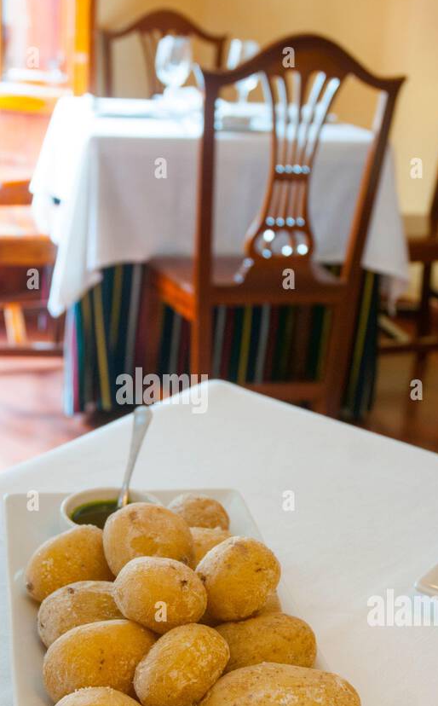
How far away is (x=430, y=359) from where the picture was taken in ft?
11.8

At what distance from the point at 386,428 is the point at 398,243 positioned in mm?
565

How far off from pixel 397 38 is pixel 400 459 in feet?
10.4

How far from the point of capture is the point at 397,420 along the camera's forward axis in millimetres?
2975

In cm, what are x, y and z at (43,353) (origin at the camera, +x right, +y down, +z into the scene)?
(-51, 0, 292)

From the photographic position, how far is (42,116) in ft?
11.9

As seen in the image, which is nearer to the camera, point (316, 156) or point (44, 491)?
point (44, 491)

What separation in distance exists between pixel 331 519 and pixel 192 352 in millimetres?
1604

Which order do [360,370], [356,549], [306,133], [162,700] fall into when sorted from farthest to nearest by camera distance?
[360,370] > [306,133] > [356,549] > [162,700]

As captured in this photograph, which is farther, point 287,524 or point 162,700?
point 287,524

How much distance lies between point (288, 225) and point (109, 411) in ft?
2.59

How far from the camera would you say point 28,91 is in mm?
3561

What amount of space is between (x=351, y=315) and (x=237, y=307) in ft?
0.98

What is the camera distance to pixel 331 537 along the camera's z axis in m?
0.92

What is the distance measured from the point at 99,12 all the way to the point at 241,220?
1.52 m

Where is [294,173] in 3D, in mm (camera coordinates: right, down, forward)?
(172, -411, 2369)

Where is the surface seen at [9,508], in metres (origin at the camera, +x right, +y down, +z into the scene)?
(-0.18, 0.14, 0.86)

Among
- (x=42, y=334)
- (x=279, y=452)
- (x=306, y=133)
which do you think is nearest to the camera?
(x=279, y=452)

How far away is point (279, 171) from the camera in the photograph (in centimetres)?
237

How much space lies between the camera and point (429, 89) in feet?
12.8

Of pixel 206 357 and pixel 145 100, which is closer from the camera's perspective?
pixel 206 357

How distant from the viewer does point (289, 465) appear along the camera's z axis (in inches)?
41.8

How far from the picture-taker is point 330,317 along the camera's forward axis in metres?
2.73
